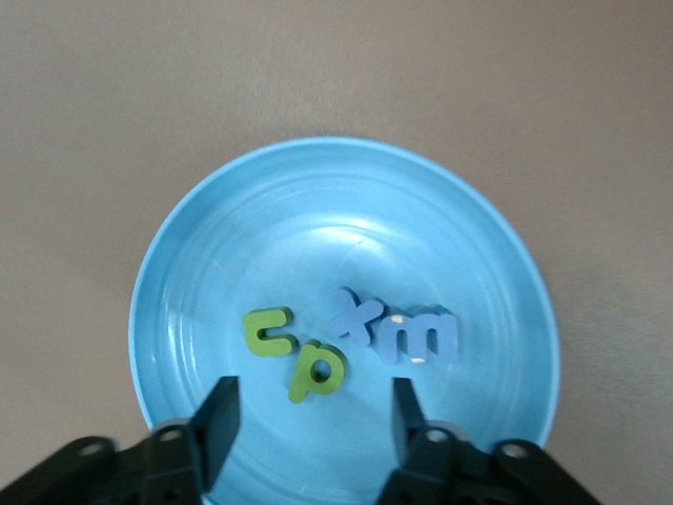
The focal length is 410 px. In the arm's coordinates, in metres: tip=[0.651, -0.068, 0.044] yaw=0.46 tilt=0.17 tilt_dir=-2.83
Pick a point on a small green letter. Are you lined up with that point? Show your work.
Small green letter: pixel (307, 381)
Spot straight below the gripper: (331, 378)
Offset right in the picture ≈ -0.012 m
Offset up in the picture ≈ -0.002 m
Picture right, in the arm's axes = (cos(yaw), sin(yaw)) = (cos(0.46), sin(0.46)) = (0.896, 0.444)
Picture up, in the arm's axes = (-sin(yaw), cos(yaw)) = (-0.444, 0.896)
Move = offset right × picture right + offset up × picture up = -0.012 × (0.896, 0.444) + (-0.002) × (-0.444, 0.896) = (-0.010, -0.007) m
New position = tip + move = (0.651, -0.068) + (-0.010, -0.007) = (0.641, -0.075) m
Distance to move = √((-0.010)² + (-0.007)²) = 0.012 m
Lined up (within 0.02 m)? 0.012 < 0.02, so yes
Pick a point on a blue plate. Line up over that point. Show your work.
Blue plate: pixel (305, 218)
Spot straight below the gripper: (331, 378)
Offset right in the picture ≈ -0.011 m
Offset up in the picture ≈ 0.079 m
Picture right, in the arm's axes = (cos(yaw), sin(yaw)) = (cos(0.46), sin(0.46)) = (0.896, 0.444)
Picture up, in the arm's axes = (-sin(yaw), cos(yaw)) = (-0.444, 0.896)
Move = offset right × picture right + offset up × picture up = -0.011 × (0.896, 0.444) + 0.079 × (-0.444, 0.896) = (-0.045, 0.066) m
New position = tip + move = (0.651, -0.068) + (-0.045, 0.066) = (0.606, -0.002) m
Distance to move = √((-0.045)² + 0.066²) = 0.080 m
Lined up to begin with (within 0.02 m)? 0.080 ≥ 0.02, so no
